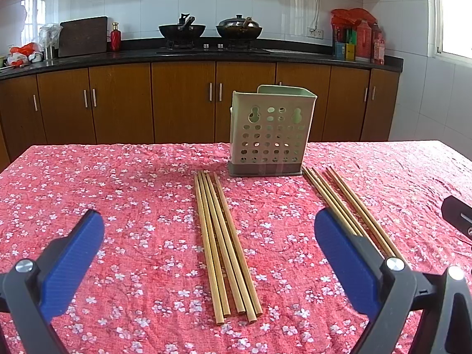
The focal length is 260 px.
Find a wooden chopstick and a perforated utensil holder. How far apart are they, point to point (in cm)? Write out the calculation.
Wooden chopstick: at (224, 201), depth ≈ 35.0 cm
Perforated utensil holder: at (269, 124), depth ≈ 38.5 cm
Offset in the image plane ≈ 13.2 cm
Depth offset = 38.5 - 35.0 = 3.5 cm
Total distance = √(offset in the image plane² + depth offset²) = √(13.2² + 3.5²) = 13.7 cm
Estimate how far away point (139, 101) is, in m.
1.445
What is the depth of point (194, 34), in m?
1.537
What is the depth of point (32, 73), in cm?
126.1
